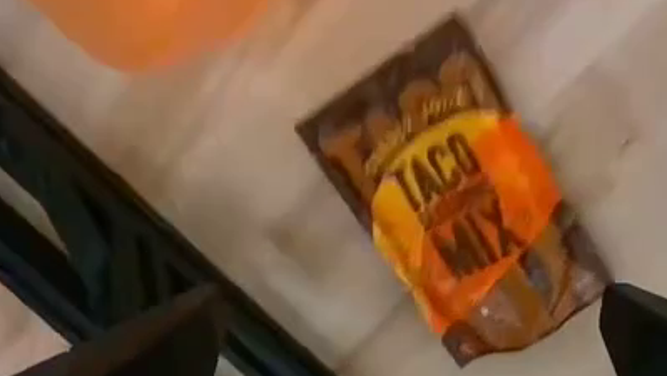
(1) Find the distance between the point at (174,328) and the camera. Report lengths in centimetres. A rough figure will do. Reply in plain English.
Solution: Maybe 9 centimetres.
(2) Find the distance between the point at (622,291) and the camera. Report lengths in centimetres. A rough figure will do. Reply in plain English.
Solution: Maybe 10 centimetres.
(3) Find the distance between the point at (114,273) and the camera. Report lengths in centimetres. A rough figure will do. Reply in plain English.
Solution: Maybe 22 centimetres.
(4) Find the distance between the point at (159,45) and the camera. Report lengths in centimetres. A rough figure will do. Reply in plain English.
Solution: Maybe 24 centimetres.
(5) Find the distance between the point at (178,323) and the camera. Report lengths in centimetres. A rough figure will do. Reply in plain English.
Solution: Maybe 9 centimetres.
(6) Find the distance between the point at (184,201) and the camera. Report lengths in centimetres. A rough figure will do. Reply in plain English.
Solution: Maybe 25 centimetres.
